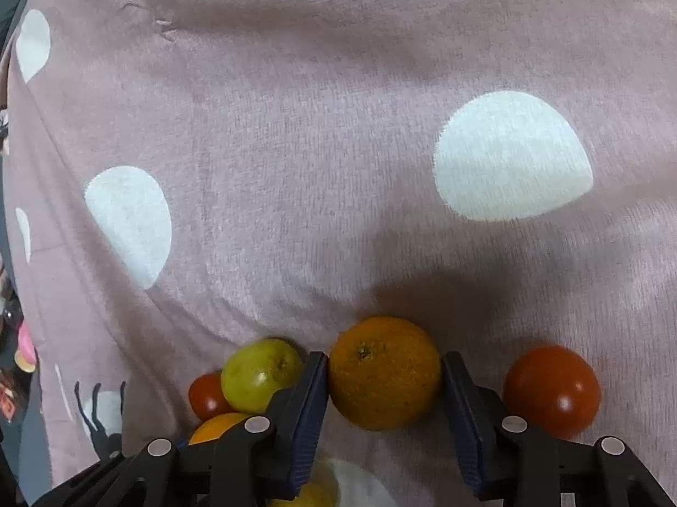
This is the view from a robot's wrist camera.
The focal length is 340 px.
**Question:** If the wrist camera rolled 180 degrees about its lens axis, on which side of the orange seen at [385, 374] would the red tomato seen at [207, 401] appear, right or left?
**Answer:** right

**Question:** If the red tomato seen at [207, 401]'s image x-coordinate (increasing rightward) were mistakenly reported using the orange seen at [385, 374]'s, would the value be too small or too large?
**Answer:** too large

